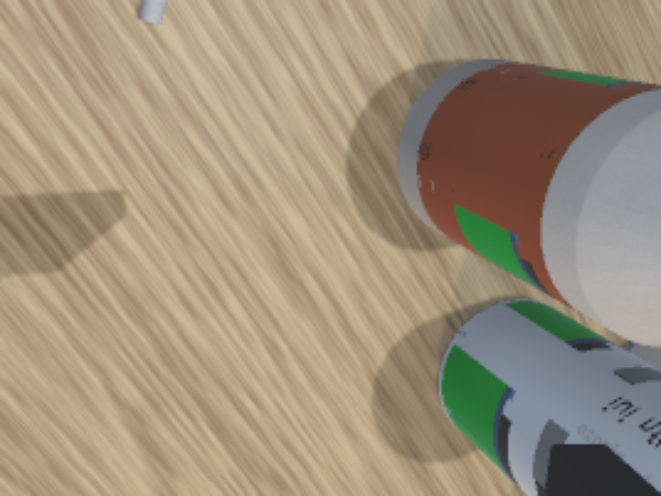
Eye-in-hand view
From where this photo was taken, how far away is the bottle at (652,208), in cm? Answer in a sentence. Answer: It's 20.9 centimeters away.
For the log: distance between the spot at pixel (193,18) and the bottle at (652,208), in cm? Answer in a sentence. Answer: They're about 13.8 centimeters apart.
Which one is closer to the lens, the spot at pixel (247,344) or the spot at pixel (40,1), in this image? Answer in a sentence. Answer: It looks like the spot at pixel (40,1) is nearer.
